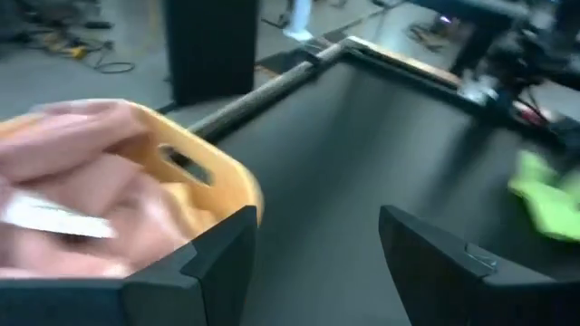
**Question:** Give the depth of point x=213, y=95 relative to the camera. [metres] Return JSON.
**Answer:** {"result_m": 1.912}

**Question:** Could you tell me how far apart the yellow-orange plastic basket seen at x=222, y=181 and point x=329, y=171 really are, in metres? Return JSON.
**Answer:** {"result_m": 0.205}

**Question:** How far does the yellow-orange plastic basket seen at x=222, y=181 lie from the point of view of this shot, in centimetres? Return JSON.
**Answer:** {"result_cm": 22.6}

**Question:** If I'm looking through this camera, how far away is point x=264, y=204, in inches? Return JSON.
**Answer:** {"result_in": 13.5}

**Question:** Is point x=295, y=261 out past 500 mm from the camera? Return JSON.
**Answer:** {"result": false}

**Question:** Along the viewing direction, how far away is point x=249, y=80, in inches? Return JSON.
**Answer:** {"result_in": 78.1}

